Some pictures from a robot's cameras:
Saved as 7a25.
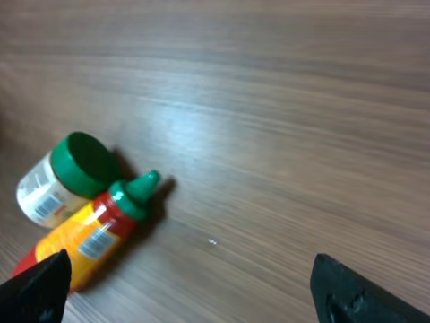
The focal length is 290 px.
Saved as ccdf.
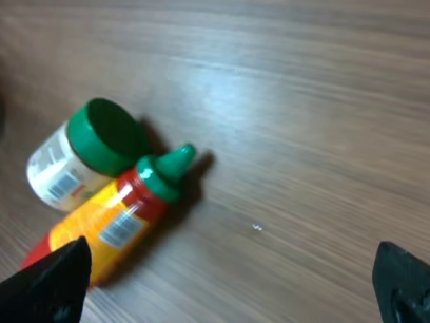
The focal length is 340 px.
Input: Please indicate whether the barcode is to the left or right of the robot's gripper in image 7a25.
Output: left
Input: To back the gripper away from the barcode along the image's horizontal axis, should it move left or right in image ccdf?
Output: right
